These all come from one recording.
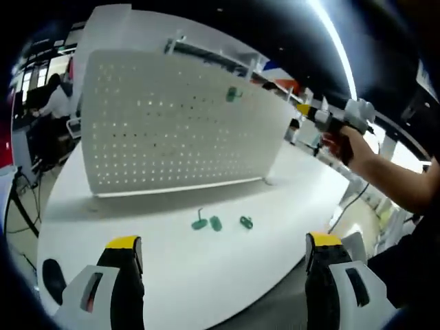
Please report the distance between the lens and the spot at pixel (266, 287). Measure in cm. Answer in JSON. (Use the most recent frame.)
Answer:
{"value_cm": 23.2}
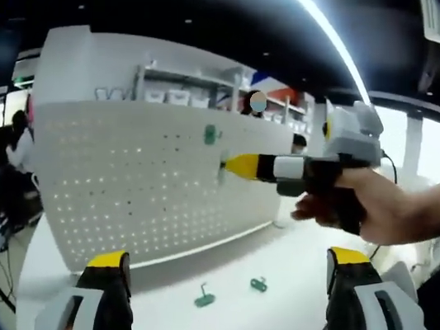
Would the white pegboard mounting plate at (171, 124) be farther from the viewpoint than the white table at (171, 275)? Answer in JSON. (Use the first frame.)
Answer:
{"value": true}
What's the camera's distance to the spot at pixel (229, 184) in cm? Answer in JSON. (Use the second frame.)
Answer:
{"value_cm": 45.6}
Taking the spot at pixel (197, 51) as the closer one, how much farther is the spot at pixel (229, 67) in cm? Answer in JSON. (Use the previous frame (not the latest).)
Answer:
{"value_cm": 72.1}
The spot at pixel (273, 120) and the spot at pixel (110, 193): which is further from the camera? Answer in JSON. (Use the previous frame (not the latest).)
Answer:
{"value": "spot at pixel (273, 120)"}
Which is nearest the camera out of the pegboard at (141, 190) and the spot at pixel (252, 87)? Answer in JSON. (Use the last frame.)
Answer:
{"value": "pegboard at (141, 190)"}
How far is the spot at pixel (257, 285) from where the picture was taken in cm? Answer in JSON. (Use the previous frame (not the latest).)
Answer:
{"value_cm": 23.4}
